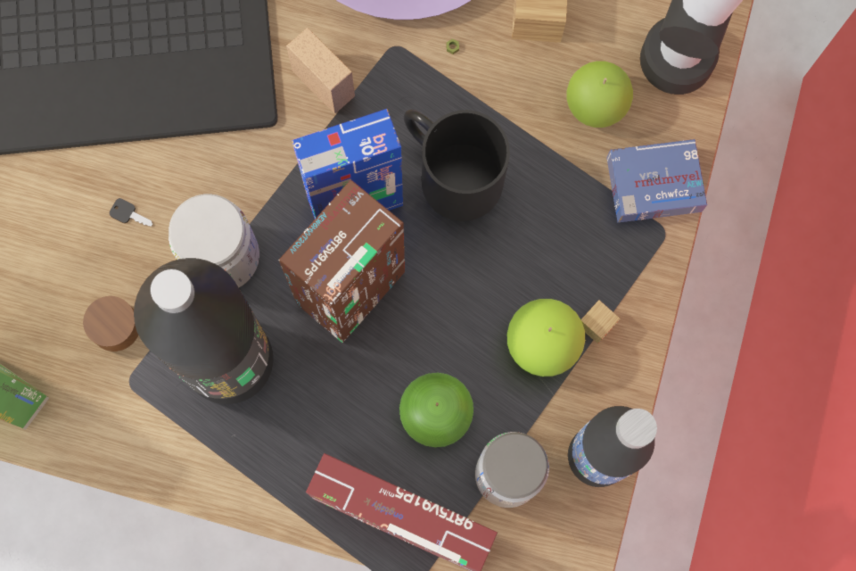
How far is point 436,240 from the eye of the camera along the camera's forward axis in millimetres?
1317

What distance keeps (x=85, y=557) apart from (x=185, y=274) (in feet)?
3.530

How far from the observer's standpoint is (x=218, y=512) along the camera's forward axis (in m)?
1.256

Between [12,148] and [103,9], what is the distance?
172 mm

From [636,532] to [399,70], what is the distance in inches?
36.30

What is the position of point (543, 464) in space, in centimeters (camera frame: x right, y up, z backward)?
(10.2, -15.7, -116.1)

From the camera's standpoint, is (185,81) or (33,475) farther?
(33,475)

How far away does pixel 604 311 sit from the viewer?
127.5 cm

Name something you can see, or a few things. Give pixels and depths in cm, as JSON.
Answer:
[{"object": "key", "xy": [127, 212], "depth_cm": 131.8}]

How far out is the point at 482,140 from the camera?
1309 millimetres

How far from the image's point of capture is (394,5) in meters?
1.356

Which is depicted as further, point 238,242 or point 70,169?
point 70,169

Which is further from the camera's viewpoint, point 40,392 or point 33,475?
point 33,475

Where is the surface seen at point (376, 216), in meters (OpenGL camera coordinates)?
(-0.044, 0.059, -1.133)

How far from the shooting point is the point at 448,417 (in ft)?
3.988

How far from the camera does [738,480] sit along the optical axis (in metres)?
1.799

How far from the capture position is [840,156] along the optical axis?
1728 millimetres

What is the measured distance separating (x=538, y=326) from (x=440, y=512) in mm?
197
